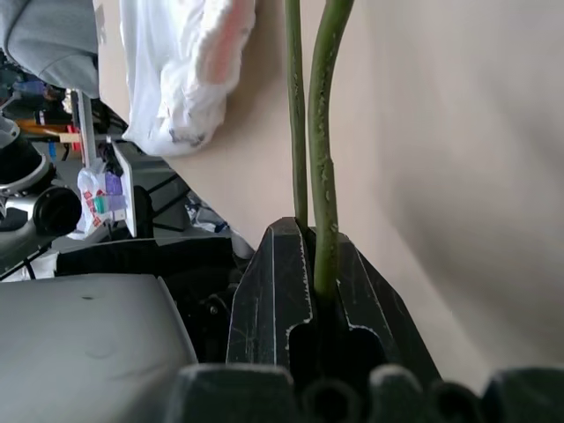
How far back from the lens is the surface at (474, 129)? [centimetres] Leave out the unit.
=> 9.5
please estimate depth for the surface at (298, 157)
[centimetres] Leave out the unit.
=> 9.5
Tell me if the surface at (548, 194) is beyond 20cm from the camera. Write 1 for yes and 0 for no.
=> 0
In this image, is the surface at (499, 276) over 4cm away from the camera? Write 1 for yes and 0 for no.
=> 1
